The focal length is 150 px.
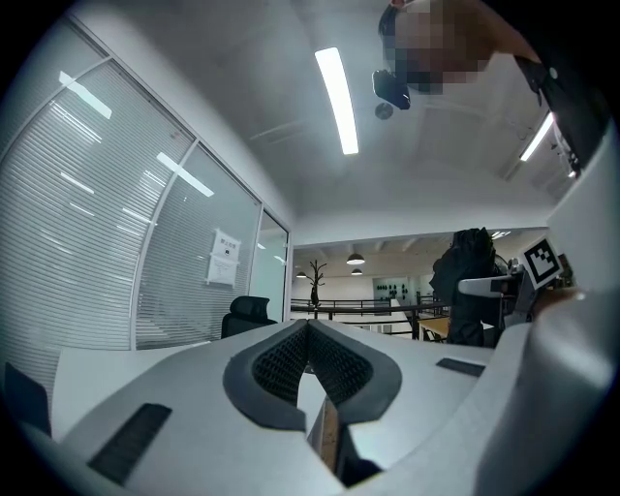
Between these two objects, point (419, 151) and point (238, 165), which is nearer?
point (238, 165)

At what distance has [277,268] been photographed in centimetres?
217.4

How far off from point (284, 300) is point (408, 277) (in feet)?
19.414

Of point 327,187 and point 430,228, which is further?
point 327,187

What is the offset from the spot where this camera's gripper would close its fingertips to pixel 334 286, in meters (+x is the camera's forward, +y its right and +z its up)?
(5.910, 1.219, -1.577)

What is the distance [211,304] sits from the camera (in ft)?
3.359

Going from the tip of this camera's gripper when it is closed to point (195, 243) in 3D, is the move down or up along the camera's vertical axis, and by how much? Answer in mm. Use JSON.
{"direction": "up", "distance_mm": 86}

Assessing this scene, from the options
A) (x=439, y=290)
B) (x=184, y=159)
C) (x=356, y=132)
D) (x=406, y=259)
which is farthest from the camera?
(x=406, y=259)

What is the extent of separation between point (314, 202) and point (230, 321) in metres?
2.481

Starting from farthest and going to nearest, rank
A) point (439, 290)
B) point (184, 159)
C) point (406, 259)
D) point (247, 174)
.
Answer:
point (406, 259) > point (247, 174) > point (184, 159) > point (439, 290)

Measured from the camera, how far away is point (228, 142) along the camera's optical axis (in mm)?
1213

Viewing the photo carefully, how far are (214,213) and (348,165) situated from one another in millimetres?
2382

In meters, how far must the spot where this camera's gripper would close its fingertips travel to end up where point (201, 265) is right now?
1.191

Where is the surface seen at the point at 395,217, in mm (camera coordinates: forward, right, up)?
(2237, 1533, 521)

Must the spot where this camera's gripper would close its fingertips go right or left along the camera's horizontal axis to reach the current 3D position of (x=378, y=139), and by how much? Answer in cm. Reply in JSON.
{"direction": "right", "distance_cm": 115.6}

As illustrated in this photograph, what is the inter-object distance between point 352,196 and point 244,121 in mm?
2130

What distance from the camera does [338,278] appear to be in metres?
6.071

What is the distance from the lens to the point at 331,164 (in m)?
2.405

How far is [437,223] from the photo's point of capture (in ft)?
6.452

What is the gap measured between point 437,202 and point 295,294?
5191mm

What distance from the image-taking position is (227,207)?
126.0 centimetres

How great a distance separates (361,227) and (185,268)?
95.07 inches

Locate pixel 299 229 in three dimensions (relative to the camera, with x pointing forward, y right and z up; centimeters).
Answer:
(274.9, -11.3, 35.8)

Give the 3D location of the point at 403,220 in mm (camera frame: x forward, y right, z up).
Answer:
(2183, 1652, 467)

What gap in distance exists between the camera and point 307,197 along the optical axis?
9.581 feet

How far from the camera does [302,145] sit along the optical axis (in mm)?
2024

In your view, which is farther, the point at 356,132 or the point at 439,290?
the point at 356,132
